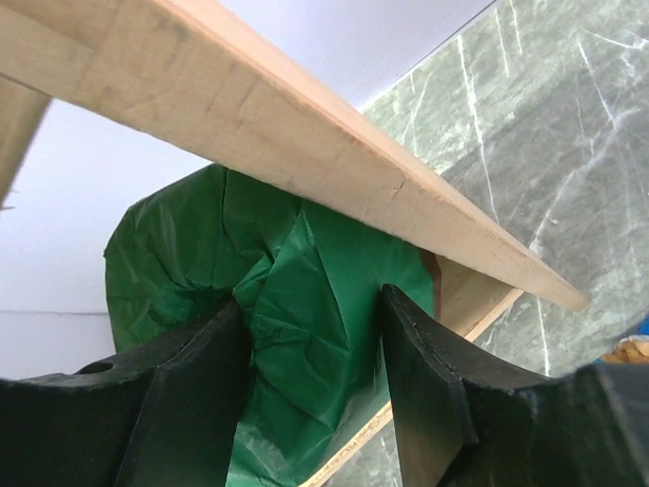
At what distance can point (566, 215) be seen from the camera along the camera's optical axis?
383 millimetres

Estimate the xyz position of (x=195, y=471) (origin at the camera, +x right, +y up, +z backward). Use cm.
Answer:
(-2.7, -4.8, -8.7)

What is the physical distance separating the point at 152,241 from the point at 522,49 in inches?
18.06

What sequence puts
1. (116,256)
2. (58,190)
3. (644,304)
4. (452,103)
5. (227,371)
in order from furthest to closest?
1. (58,190)
2. (452,103)
3. (644,304)
4. (116,256)
5. (227,371)

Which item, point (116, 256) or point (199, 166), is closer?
point (116, 256)

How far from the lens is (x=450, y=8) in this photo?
479mm

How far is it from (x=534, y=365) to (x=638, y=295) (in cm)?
10.4

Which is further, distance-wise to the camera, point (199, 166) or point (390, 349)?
point (199, 166)

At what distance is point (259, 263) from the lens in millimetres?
122

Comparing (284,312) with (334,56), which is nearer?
(284,312)

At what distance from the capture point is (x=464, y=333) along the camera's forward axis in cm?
20.9

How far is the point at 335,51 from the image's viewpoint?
1.598 feet

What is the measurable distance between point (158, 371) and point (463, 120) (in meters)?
0.466

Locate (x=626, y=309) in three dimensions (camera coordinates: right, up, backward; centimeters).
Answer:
(25.4, -5.5, -34.0)

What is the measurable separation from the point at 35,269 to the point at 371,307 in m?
0.722

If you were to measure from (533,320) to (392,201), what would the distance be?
352mm

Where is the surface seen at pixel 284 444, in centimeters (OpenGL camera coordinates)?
(-1.2, -6.0, -12.3)

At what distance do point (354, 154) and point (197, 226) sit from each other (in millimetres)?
69

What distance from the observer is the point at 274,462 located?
12.3 cm

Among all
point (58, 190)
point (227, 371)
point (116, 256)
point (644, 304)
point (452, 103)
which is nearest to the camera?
point (227, 371)

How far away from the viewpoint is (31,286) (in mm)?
703

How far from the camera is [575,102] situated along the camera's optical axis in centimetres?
39.6

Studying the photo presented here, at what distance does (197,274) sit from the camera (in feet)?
0.408
